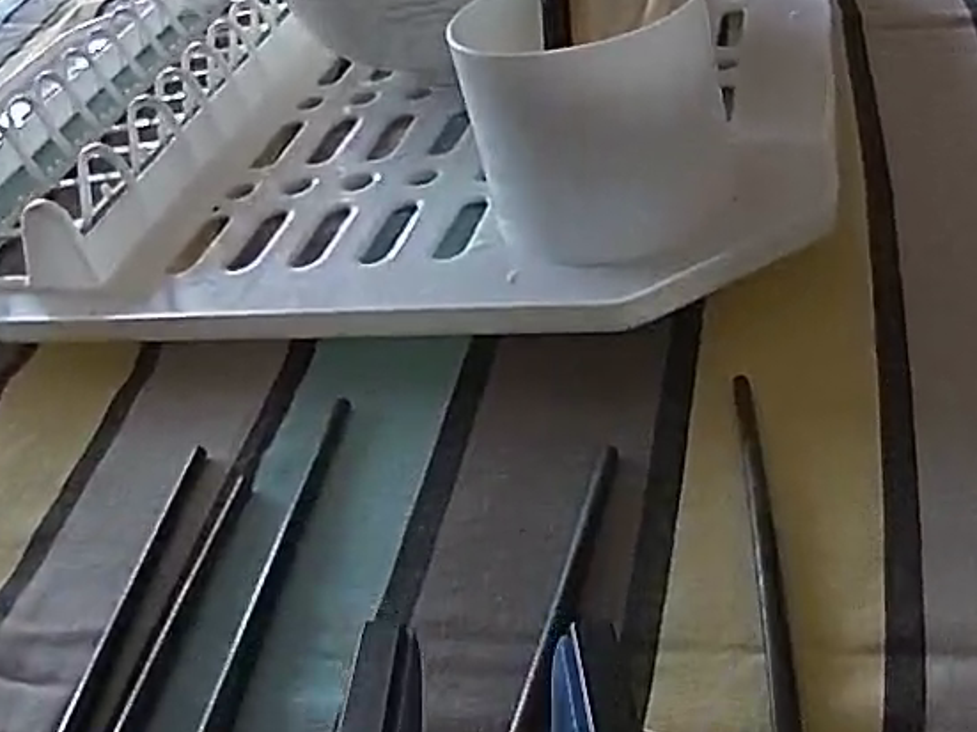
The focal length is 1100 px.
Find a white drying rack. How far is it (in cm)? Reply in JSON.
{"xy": [183, 167], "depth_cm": 37.8}
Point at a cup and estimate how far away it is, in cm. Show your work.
Pixel: (607, 151)
Endpoints: (476, 135), (720, 102)
Span in the image = sqrt((720 - 476)**2 + (135 - 102)**2) = 246 px
Physical span ~ 6.3 cm
Depth = focal length * physical span / span in the image = 1100 * 6.3 / 246 = 28.2 cm
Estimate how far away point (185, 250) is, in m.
0.346
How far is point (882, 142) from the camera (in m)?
0.321
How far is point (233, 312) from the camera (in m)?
0.292
